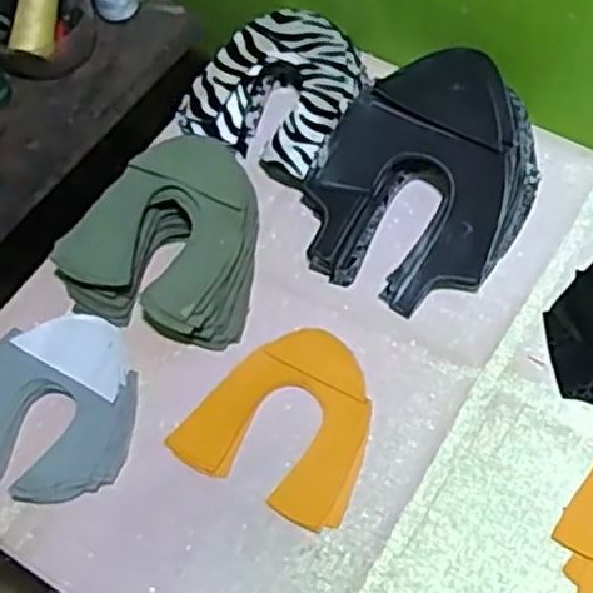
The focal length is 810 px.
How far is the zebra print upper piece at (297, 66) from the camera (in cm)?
83.0
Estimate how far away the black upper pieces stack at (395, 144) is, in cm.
75.8
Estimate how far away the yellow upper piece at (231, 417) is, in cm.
70.4
